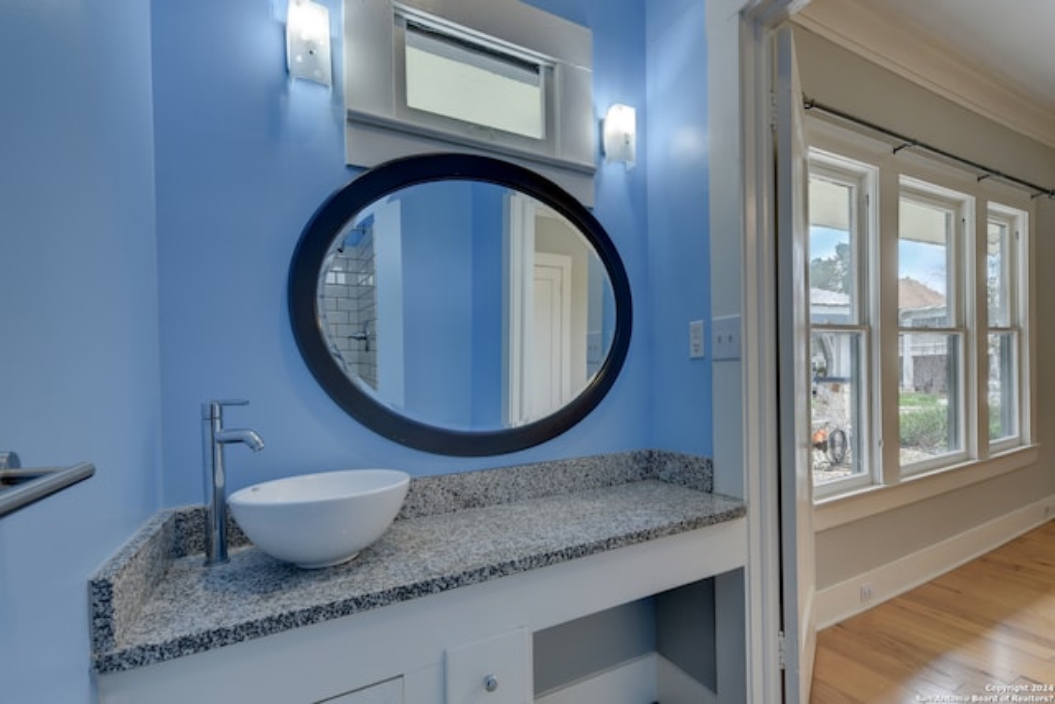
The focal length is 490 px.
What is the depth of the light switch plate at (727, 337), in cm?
142.1
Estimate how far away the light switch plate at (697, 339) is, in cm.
153.5
